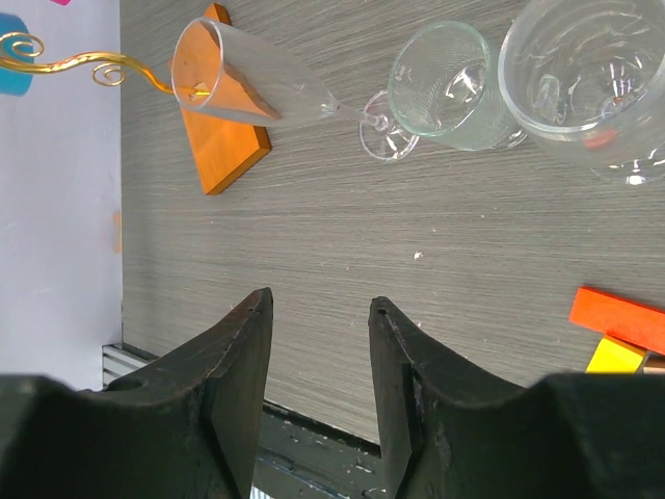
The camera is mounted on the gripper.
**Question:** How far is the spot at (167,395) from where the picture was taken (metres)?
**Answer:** 0.065 m

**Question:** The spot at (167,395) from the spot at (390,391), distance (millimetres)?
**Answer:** 47 mm

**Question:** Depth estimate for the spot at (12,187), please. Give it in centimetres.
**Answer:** 72.2 cm

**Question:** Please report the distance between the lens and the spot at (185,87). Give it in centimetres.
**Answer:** 27.5 cm

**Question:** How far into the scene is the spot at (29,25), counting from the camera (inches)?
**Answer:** 28.8 in

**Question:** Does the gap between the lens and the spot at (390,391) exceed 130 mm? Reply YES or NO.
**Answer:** NO

